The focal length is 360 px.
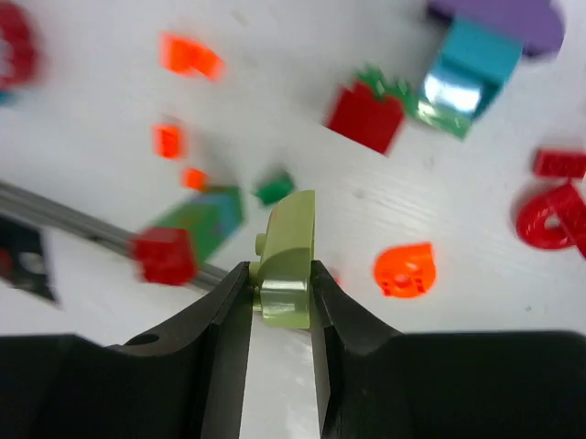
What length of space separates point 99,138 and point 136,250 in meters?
0.146

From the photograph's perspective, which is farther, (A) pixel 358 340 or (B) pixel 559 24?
(B) pixel 559 24

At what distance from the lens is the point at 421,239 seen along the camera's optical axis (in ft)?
0.867

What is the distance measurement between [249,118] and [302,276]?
0.539 ft

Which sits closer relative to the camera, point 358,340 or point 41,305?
point 358,340

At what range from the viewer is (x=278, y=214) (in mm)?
160

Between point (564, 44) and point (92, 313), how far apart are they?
1.632 ft

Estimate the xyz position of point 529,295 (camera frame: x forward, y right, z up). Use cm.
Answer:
(25.8, 16.9, -5.3)

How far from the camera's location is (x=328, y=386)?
0.065 meters

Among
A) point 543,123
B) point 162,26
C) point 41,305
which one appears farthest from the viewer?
point 41,305

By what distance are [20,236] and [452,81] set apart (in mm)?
457

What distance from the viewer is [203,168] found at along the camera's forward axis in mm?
293

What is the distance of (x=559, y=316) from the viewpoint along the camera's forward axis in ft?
0.848

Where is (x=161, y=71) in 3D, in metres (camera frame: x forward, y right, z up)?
(0.266, -0.099, 0.112)

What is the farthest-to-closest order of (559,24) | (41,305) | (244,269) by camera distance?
(41,305), (559,24), (244,269)

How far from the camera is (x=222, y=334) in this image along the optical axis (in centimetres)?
8.3

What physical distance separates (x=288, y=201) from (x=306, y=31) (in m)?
0.125

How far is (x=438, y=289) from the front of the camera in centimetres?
27.8

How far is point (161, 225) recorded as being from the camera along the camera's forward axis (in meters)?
0.235

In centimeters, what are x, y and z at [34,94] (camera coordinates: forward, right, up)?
(31.1, -22.7, 11.1)

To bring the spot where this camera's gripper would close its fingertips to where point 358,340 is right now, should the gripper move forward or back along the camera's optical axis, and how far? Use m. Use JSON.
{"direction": "back", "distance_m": 0.078}

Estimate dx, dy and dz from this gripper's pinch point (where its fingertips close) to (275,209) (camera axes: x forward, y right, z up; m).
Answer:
(0.014, -0.004, 0.025)

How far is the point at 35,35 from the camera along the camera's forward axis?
0.933 ft

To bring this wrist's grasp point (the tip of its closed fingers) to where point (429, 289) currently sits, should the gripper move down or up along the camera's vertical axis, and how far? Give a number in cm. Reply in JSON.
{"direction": "down", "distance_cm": 3.3}

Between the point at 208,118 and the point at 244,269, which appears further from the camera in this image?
the point at 208,118

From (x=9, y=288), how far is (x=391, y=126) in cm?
53.2

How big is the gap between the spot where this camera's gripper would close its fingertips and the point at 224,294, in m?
0.047
